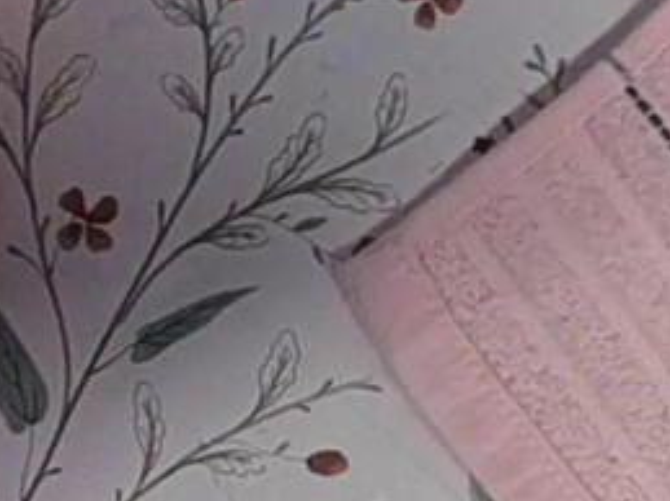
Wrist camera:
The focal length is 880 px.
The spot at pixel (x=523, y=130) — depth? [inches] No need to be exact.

Depth: 7 in.

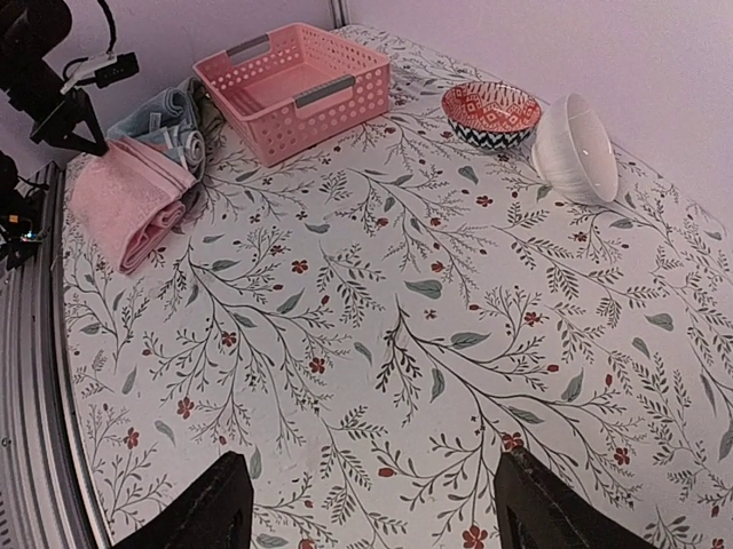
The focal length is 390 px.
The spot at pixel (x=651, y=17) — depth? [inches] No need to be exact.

Depth: 11 in.

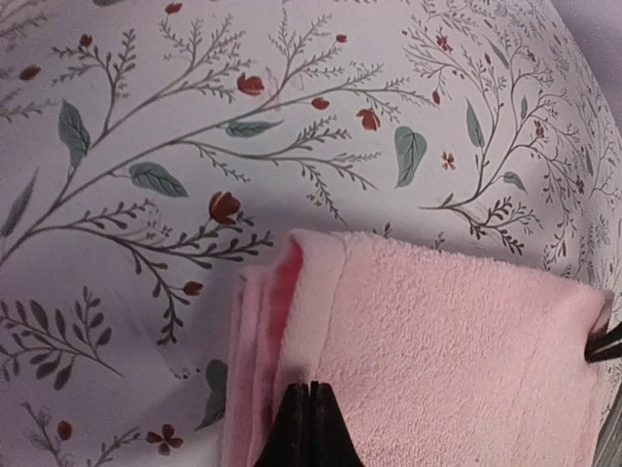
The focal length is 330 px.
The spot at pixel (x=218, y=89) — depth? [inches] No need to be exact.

Depth: 5 in.

